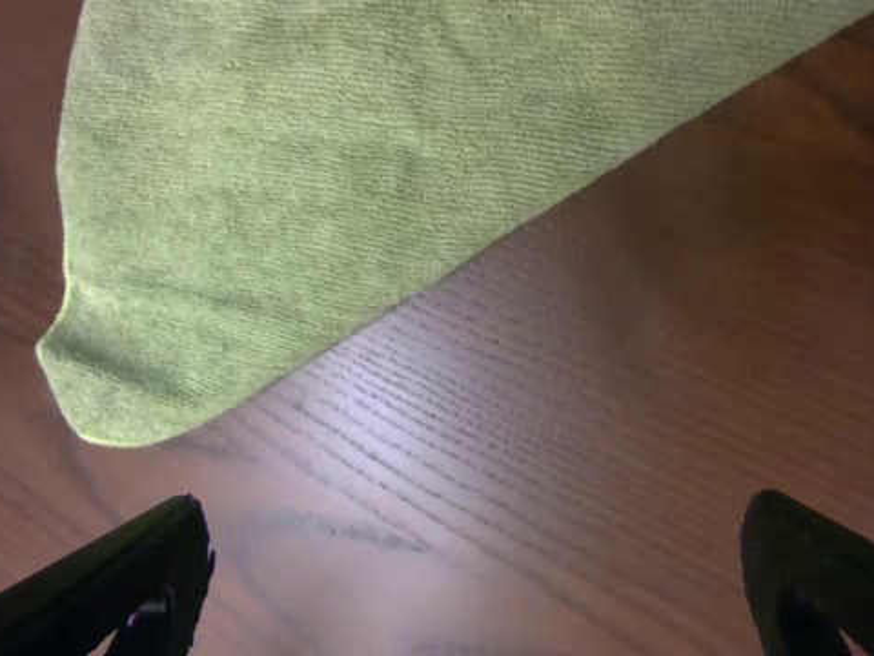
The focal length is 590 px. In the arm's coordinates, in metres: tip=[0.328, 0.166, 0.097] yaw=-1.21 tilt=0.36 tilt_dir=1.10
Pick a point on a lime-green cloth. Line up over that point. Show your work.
Lime-green cloth: at (314, 143)
Going straight down, the gripper lands at: (547, 377)
Offset right in the image ≈ -0.081 m
Offset up in the image ≈ 0.080 m
Image right, in the arm's axes = (cos(yaw), sin(yaw)) = (cos(-1.21), sin(-1.21)) = (0.353, -0.936)
Image up, in the arm's axes = (-sin(yaw), cos(yaw)) = (0.936, 0.353)
Move = offset right × image right + offset up × image up = -0.081 × (0.353, -0.936) + 0.080 × (0.936, 0.353) = (0.046, 0.104) m
Target = tip + move = (0.328, 0.166) + (0.046, 0.104) = (0.374, 0.270) m
Length of the move = √(0.046² + 0.104²) = 0.114 m
Lined up before the move (within 0.02 m)? 0.114 ≥ 0.02, so no
